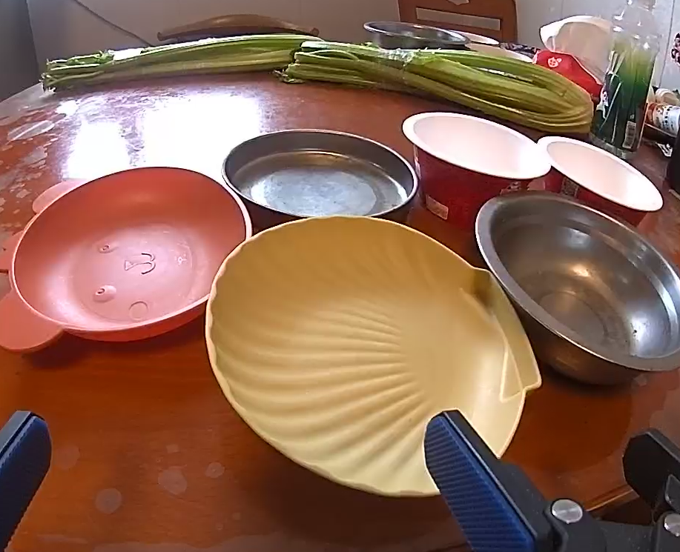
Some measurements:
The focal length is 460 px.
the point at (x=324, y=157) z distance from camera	36.5 cm
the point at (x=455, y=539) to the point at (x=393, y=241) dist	15.1 cm
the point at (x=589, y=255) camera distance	26.8 cm
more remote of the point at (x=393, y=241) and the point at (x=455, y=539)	the point at (x=393, y=241)
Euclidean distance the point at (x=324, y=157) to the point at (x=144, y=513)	29.7 cm
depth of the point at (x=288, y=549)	13.9 cm
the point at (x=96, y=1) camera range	107.7 cm
